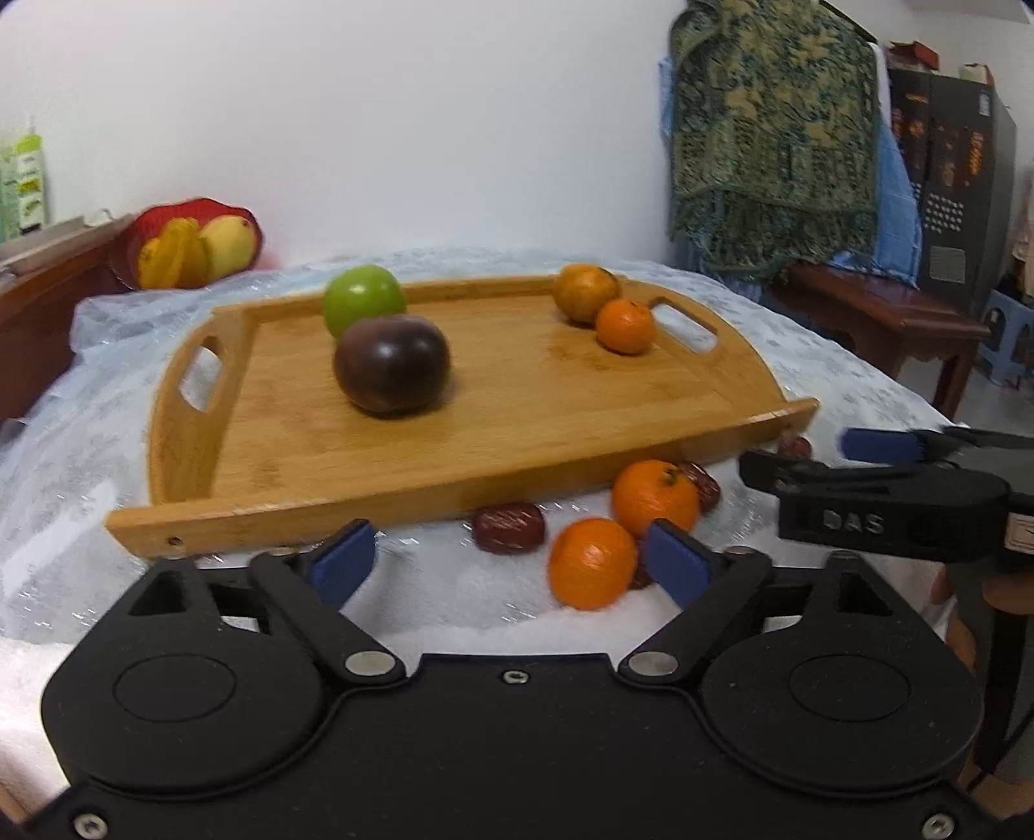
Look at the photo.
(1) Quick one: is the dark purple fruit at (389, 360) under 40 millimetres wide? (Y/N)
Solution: N.
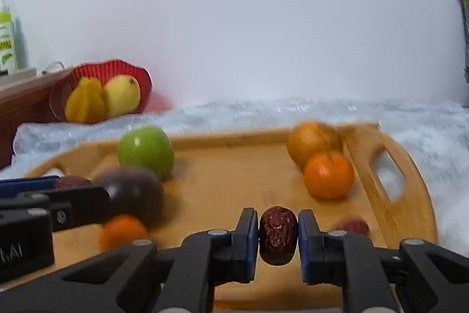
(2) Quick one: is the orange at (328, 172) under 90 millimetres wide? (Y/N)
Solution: Y.
